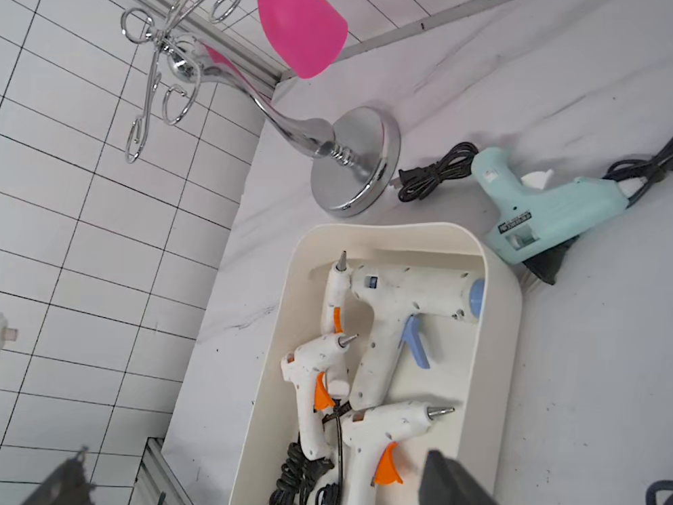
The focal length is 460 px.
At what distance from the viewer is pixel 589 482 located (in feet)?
1.206

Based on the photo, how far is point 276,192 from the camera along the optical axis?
790mm

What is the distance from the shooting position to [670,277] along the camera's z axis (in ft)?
1.216

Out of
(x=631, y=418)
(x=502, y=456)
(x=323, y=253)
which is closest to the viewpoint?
(x=631, y=418)

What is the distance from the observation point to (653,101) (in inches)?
16.20

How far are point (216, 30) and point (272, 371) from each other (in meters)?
0.609

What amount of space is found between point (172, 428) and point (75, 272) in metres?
0.316

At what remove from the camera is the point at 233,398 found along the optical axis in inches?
27.67

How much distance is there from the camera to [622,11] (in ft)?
1.484

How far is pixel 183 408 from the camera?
0.803 meters

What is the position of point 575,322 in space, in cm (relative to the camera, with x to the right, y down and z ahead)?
(18.4, 5.0, 40.4)

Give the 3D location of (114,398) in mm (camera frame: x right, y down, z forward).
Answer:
(-416, 254, 804)

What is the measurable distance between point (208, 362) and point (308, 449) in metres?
0.345

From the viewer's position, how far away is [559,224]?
0.396 meters

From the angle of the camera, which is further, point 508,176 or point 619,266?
point 508,176

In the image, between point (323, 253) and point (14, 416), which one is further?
point (14, 416)

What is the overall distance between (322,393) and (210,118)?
0.597 meters

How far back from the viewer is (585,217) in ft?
1.271

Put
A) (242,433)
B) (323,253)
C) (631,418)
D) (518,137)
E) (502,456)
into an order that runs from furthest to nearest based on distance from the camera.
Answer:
(242,433), (323,253), (518,137), (502,456), (631,418)

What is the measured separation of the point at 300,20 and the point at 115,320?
1.939ft

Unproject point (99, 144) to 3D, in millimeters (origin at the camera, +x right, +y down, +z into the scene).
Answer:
(-427, -180, 748)

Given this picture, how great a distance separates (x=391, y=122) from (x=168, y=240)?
480mm
